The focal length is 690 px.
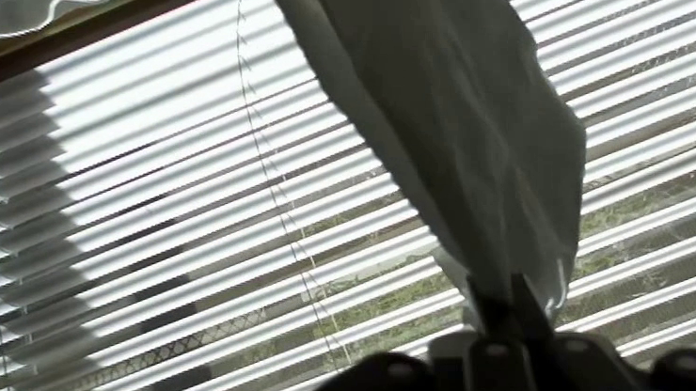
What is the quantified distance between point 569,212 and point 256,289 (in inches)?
12.60

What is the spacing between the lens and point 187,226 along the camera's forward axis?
0.48 metres

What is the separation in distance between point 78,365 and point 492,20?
390 millimetres

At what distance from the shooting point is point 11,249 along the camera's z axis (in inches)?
19.54

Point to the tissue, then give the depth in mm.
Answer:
[463, 98], 156 mm

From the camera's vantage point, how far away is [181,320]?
1.495ft

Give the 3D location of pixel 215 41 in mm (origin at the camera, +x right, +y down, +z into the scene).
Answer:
(-95, -111, 513)

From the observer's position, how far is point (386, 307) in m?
0.44

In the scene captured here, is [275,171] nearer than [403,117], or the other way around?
[403,117]

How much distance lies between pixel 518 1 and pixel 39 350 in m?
0.40

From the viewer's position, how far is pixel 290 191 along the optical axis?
471 millimetres

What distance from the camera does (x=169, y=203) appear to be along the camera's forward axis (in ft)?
1.59

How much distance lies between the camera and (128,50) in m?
0.52

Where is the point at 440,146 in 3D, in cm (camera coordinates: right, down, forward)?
(2.0, -1.1, 14.8)

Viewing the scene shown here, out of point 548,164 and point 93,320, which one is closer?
point 548,164

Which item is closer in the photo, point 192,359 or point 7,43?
point 192,359

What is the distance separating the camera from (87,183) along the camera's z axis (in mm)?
501

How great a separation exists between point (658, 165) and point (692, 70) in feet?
0.23
